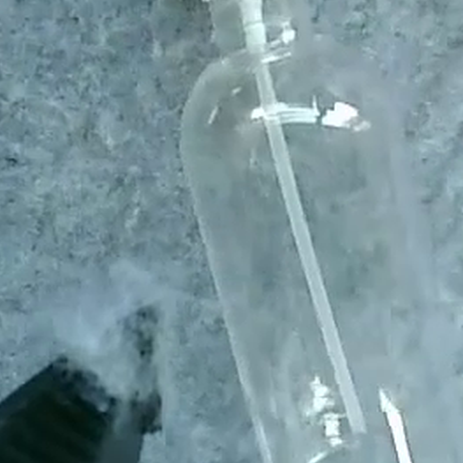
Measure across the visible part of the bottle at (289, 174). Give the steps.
Real size ~ 4.7 cm
Edges: (192, 196), (402, 149)
Size in the image = sqrt((402 - 192)**2 + (196 - 149)**2) = 215 px
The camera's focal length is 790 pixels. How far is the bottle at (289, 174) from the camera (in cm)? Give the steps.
Distance from the camera = focal length * real size / size in the image = 790 * 4.7 / 215 = 17.3 cm
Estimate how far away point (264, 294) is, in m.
0.176
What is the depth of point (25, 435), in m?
0.093
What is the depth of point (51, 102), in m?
0.161
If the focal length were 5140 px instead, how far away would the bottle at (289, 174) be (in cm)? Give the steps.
Distance from the camera = focal length * real size / size in the image = 5140 * 4.7 / 215 = 112.4 cm
